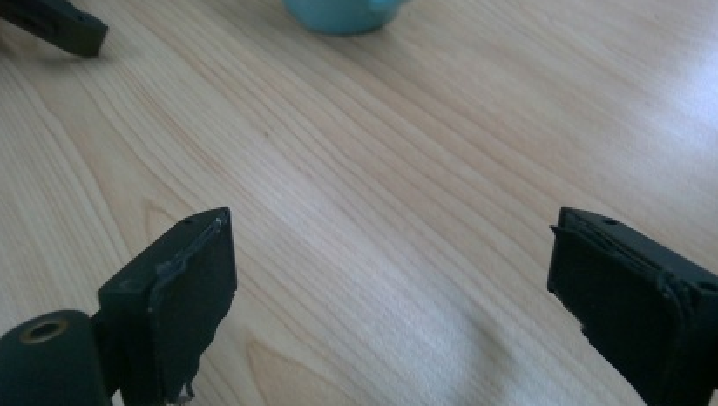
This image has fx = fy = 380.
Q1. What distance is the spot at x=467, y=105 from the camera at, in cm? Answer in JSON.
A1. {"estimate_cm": 18.2}

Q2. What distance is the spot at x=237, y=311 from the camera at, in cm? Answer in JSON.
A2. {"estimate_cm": 12.8}

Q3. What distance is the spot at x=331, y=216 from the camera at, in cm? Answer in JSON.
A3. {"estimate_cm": 14.9}

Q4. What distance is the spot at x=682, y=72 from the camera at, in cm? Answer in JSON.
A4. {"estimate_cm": 19.4}

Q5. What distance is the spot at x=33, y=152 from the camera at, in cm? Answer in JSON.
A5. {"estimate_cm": 16.6}

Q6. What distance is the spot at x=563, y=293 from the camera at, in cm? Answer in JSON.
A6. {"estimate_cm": 8.9}

